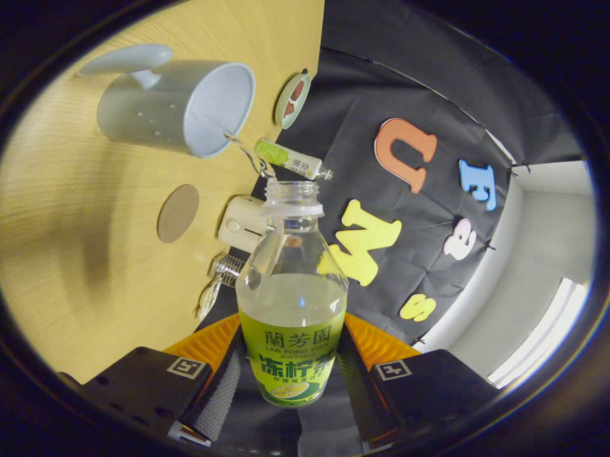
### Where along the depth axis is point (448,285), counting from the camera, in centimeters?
About 97.9cm

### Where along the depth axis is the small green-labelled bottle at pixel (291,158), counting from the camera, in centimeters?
About 46.3cm

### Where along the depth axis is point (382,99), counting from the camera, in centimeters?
About 62.7cm

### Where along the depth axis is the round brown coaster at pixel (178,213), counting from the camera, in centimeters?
About 31.2cm

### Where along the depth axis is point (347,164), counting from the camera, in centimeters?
About 72.4cm

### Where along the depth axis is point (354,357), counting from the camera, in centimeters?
About 8.0cm

